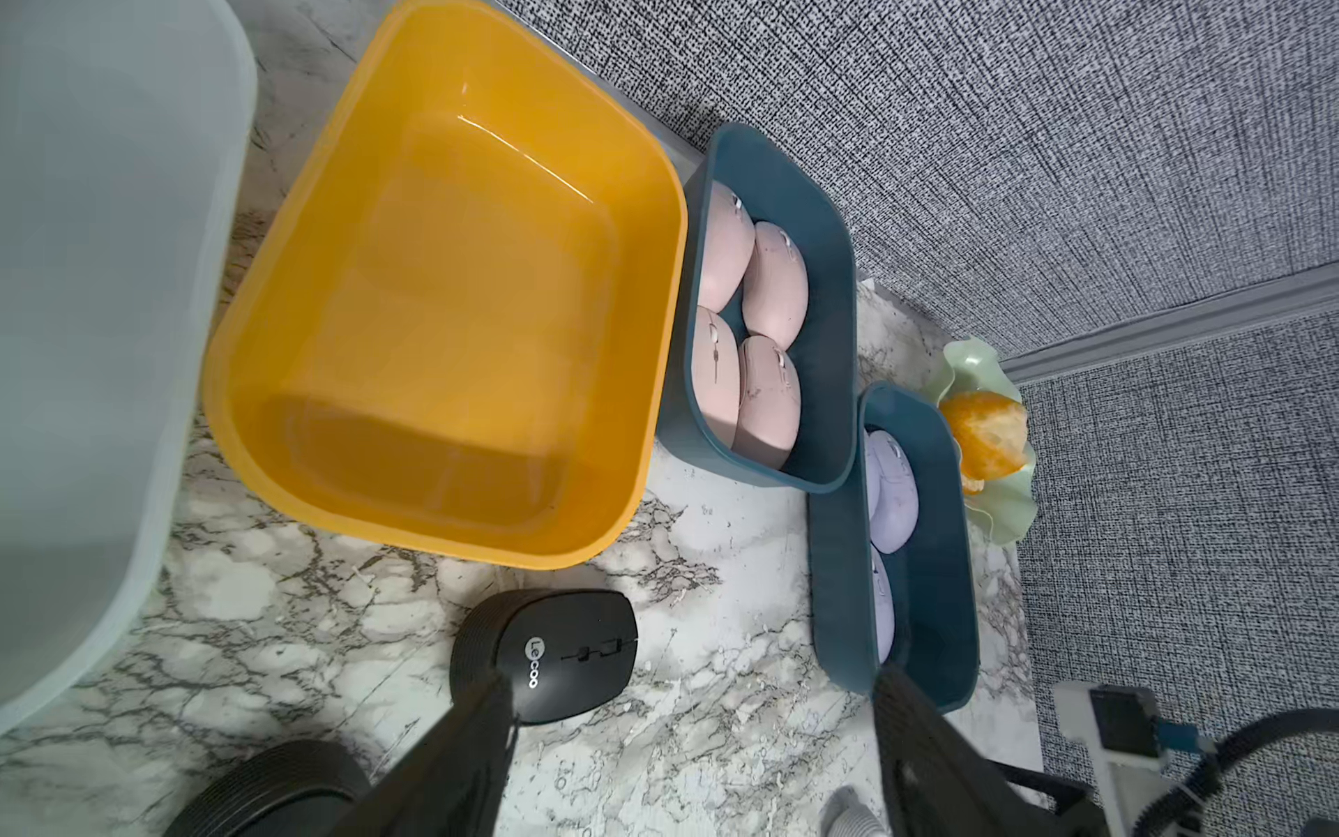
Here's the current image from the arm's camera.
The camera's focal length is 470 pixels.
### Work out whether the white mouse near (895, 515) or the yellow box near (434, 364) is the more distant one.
The white mouse.

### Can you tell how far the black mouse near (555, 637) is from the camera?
22.3cm.

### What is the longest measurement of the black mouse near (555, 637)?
9.3cm.

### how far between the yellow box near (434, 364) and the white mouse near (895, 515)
36.9cm.

